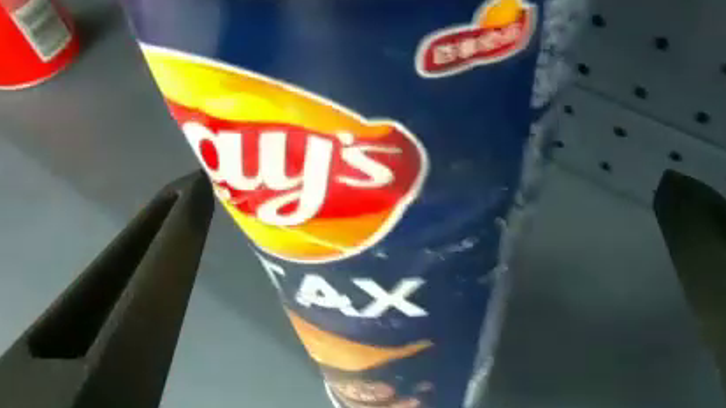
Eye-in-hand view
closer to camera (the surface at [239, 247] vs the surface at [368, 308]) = surface at [368, 308]
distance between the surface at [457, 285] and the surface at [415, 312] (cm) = 1
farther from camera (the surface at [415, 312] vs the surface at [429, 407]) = surface at [429, 407]
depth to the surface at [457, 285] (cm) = 11
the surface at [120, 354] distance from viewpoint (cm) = 8
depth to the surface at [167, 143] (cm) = 32
